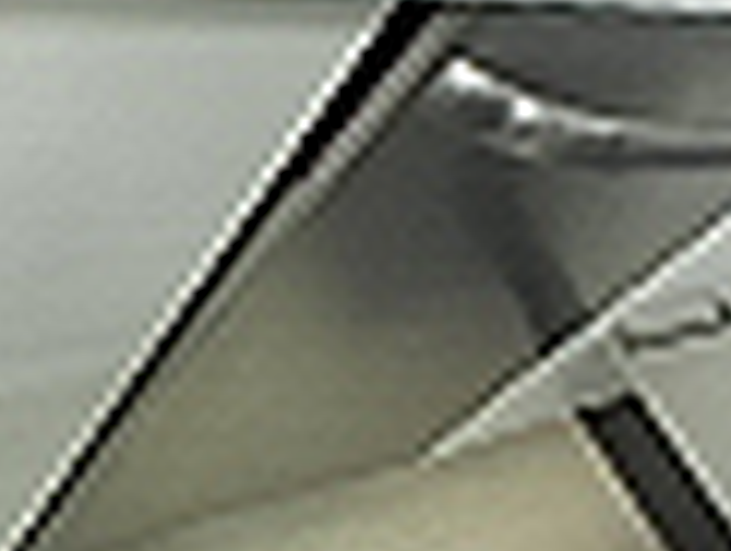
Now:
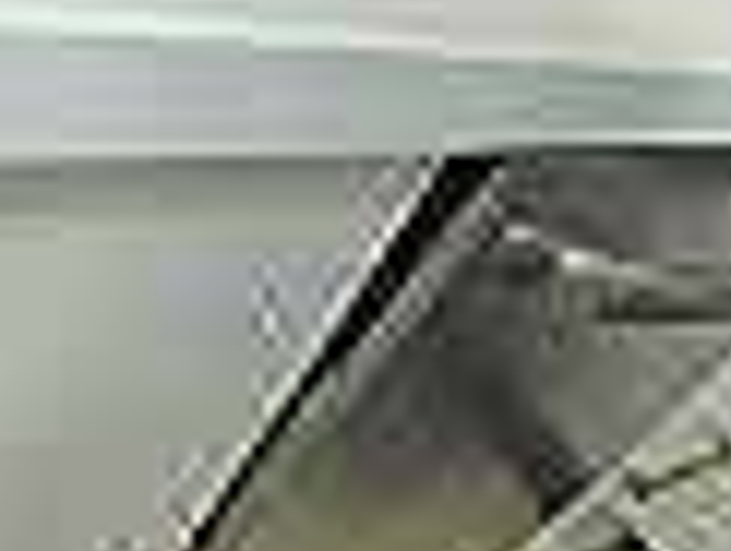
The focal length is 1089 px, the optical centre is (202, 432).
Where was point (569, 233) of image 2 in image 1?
[511, 78]
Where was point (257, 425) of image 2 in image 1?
[233, 219]
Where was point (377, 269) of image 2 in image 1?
[340, 89]
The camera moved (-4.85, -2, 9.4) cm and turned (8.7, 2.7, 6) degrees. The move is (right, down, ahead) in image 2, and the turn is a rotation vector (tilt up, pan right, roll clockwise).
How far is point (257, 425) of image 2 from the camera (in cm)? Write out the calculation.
Same point in image 1: (233, 219)
Lens distortion: small
Without the rotation = (233, 219) rotated by (-8.7, -2.7, -6) degrees = (168, 387)
Parallax in x = 168 − 257 = -89 px
Pixels from centre = 168 − 202 = -34 px
Depth = (focal length × move right − pixels from centre × move ahead) / parallax = (1089 × (-4.85) − (-34) × 9.4) / (-89) = (-5281.65 − (-319.6)) / (-89) = -4962.05 / (-89) = 55.8 cm
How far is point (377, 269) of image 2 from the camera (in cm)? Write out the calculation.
Same point in image 1: (340, 89)
Lens distortion: small
Without the rotation = (340, 89) rotated by (-8.7, -2.7, -6) degrees = (258, 255)
Parallax in x = 258 − 377 = -119 px
Pixels from centre = 258 − 202 = 56 px
Depth = (focal length × move right − pixels from centre × move ahead) / parallax = (1089 × (-4.85) − 56 × 9.4) / (-119) = (-5281.65 − 526.4) / (-119) = -5808.05 / (-119) = 48.8 cm
